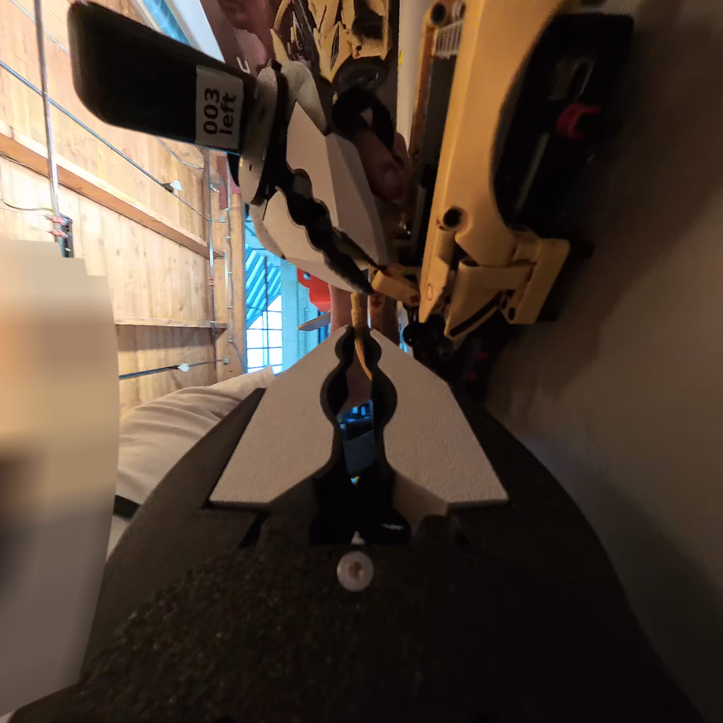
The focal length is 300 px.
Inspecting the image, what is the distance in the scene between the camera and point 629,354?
0.08 metres

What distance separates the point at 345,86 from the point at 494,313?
48.7cm

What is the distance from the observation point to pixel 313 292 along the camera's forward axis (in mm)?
1177

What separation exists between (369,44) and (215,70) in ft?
1.05

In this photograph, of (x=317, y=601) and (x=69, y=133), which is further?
(x=69, y=133)

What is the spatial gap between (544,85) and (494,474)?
106 mm

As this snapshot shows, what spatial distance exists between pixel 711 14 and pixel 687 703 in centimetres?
12.4

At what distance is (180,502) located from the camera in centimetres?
6.4

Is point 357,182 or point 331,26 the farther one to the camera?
point 331,26

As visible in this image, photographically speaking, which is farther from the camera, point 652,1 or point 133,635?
point 652,1

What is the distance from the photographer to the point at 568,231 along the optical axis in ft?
0.35

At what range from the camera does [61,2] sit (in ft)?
8.17

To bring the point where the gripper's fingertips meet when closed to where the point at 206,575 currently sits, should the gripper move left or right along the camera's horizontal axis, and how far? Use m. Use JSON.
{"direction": "left", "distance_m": 0.024}

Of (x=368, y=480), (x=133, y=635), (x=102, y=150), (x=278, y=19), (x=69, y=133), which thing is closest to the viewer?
(x=133, y=635)

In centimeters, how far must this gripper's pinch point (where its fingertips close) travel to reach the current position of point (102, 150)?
456.6

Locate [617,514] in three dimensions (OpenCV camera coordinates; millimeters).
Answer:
(71, 42, 83)

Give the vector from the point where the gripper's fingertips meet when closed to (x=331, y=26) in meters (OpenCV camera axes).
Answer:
(-0.035, -0.383, 0.208)

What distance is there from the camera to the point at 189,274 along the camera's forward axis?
475.1 cm

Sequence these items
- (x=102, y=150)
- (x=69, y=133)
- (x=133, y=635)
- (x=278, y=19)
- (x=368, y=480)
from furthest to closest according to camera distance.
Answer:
(x=102, y=150) > (x=69, y=133) > (x=278, y=19) > (x=368, y=480) > (x=133, y=635)

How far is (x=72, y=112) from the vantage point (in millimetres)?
2797

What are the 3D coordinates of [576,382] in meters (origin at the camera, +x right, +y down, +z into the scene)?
(0.071, 0.007, 0.100)

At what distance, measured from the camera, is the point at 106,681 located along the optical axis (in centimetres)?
3.9

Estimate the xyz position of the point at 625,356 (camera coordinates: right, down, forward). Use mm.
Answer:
(71, -1, 82)

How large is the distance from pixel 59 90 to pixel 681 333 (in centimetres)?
446.2

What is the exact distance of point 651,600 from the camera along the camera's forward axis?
73mm

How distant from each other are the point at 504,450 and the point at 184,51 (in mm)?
239

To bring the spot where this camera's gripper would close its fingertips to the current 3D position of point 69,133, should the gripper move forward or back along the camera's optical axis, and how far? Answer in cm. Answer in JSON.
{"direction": "forward", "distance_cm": 262.1}
